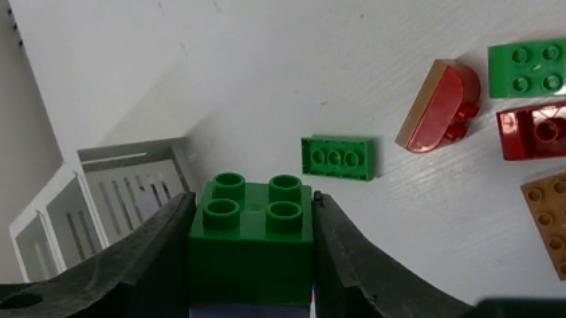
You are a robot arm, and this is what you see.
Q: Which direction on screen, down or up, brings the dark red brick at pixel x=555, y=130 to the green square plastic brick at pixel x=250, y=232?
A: Down
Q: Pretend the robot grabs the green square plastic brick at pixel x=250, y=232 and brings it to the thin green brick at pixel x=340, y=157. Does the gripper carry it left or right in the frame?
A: Right
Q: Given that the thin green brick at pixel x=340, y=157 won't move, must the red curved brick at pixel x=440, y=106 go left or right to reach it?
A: Left
